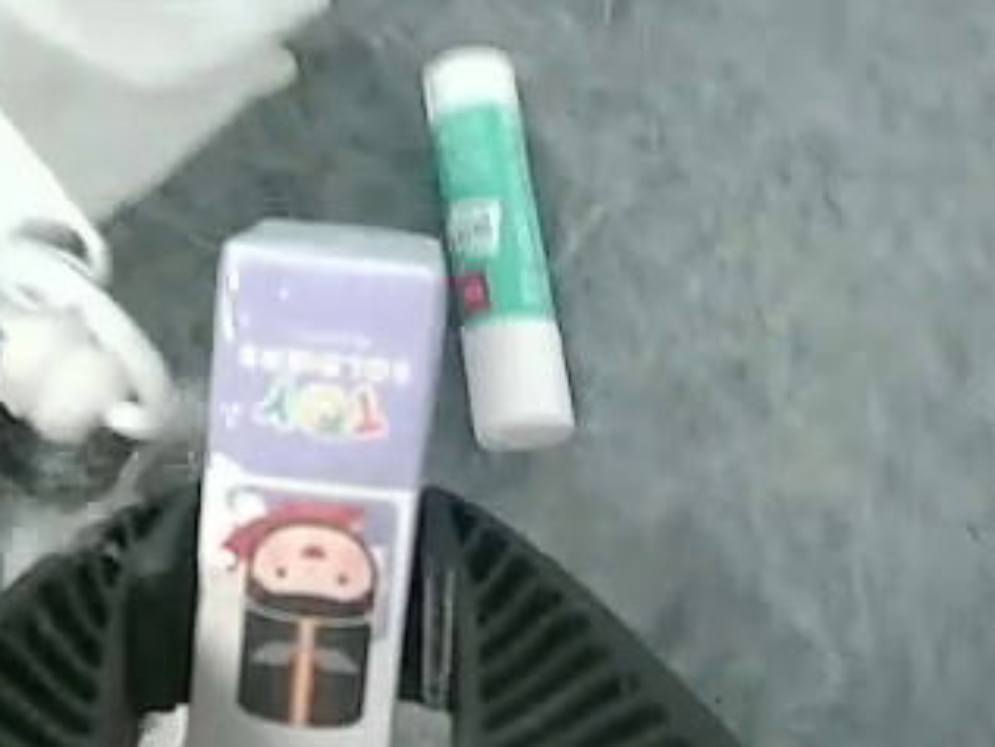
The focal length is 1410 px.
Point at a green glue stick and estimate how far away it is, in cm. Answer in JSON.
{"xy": [494, 284], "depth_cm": 28.4}
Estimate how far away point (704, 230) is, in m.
0.31
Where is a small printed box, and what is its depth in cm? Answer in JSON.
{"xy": [328, 371], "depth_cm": 11.8}
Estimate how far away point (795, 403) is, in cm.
29.8
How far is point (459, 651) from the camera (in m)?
0.11
